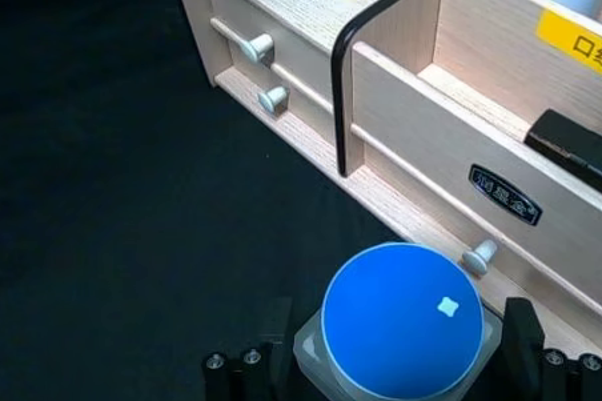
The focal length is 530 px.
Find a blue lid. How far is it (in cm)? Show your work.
Position in the image: (400, 309)
Edges: (322, 322), (481, 322)
Apparent size = 481 - 322 = 159 px
True size ≈ 5.2 cm
Depth = focal length × true size / apparent size = 530 × 5.2 / 159 = 17.3 cm
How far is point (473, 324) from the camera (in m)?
0.170
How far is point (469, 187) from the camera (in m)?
0.201
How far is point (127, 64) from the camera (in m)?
0.325
